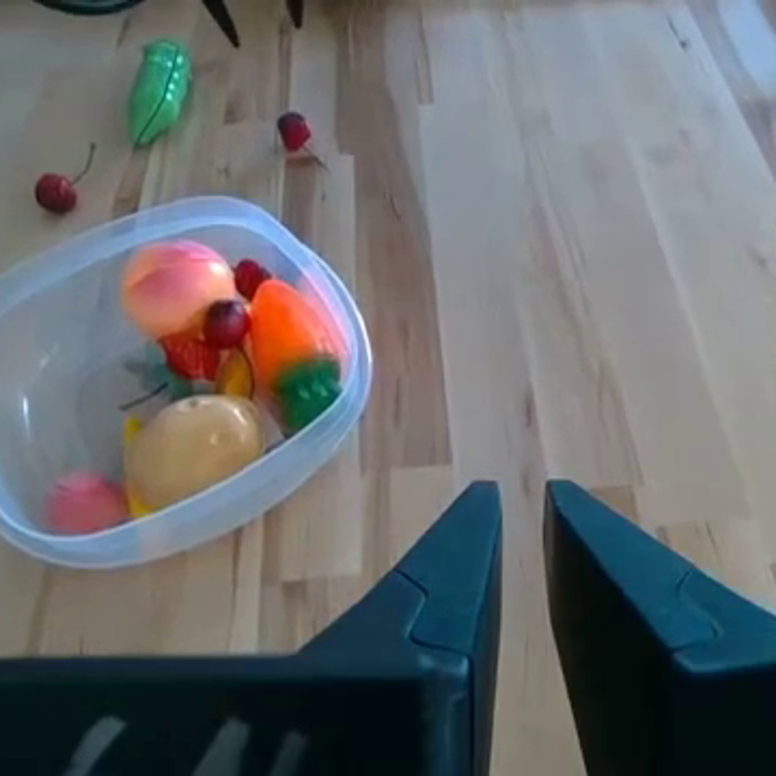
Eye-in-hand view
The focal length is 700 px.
In a Cartesian frame with y pointing up over the image, would subtracting the y of the tan ball seen at (199, 442) from the y of the peach-pink ball seen at (179, 279) give a negative or positive number? Answer in JSON.
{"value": "positive"}

If the photo were rotated 180 degrees, which side would the tan ball seen at (199, 442) end up on, right or left? Answer in JSON.
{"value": "right"}

